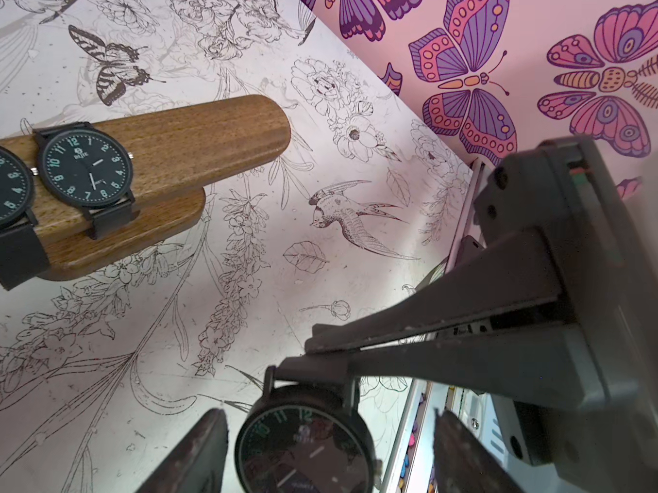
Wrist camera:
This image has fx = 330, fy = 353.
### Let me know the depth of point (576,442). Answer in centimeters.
10.7 centimetres

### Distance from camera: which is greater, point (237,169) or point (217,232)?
point (217,232)

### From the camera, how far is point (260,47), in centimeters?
43.8 centimetres

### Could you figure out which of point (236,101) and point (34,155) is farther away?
point (236,101)

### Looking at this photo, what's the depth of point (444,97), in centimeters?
56.8 centimetres

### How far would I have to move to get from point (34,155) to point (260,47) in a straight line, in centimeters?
34.6 centimetres

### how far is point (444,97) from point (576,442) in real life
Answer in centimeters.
56.6 centimetres

